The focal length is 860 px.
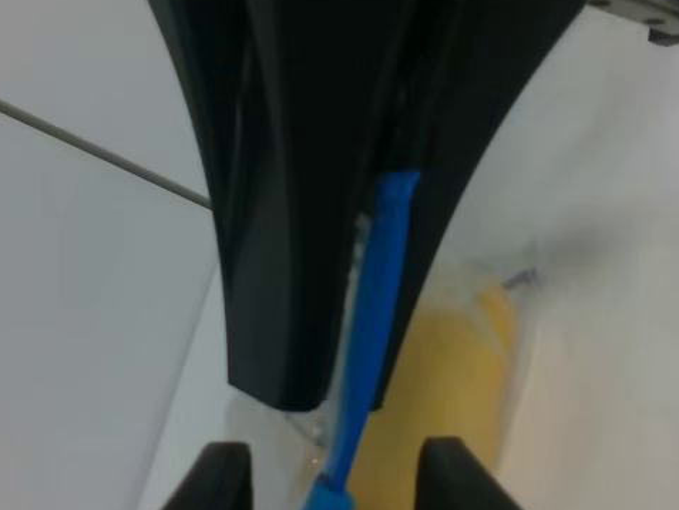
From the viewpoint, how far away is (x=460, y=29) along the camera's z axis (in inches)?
5.58

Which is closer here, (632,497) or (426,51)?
(426,51)

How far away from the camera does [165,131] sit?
65.3 cm

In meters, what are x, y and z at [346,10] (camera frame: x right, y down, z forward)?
(0.001, -0.036, 0.131)

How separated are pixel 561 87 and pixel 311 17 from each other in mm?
278

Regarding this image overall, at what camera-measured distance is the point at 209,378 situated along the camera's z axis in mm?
593

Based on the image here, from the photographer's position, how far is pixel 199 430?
57.1cm

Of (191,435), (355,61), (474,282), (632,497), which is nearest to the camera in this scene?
(355,61)

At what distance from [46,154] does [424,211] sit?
0.500m

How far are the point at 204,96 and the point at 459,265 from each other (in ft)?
0.838

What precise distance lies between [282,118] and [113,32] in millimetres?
545

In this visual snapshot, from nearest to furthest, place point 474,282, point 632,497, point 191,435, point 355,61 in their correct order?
point 355,61, point 632,497, point 474,282, point 191,435

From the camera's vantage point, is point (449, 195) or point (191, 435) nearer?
point (449, 195)

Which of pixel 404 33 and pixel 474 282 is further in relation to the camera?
pixel 474 282

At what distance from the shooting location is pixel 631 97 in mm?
347

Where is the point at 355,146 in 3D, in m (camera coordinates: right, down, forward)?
(0.002, -0.017, 0.139)

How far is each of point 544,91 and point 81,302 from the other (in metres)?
0.355

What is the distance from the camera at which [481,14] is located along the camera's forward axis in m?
0.142

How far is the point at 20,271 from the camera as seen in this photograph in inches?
22.73

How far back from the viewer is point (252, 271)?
0.155 m

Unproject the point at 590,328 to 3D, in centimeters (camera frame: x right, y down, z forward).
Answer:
(9.0, 2.6, 31.6)

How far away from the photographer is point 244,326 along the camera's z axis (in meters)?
0.159
